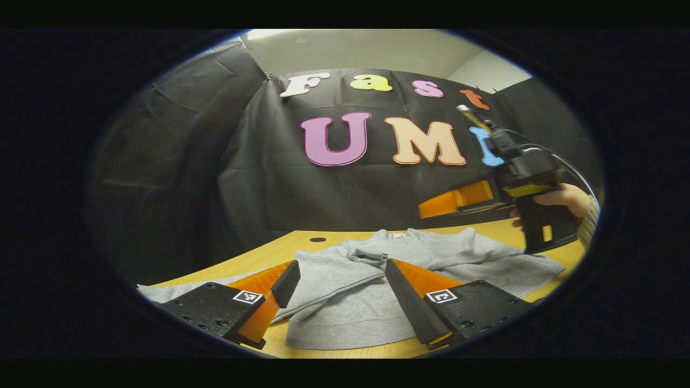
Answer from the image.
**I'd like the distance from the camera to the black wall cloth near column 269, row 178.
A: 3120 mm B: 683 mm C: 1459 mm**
B

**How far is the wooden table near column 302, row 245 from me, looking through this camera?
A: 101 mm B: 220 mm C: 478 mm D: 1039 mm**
C

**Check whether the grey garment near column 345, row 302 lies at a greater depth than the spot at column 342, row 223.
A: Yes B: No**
B

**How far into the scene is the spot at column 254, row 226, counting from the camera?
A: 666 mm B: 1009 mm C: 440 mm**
A

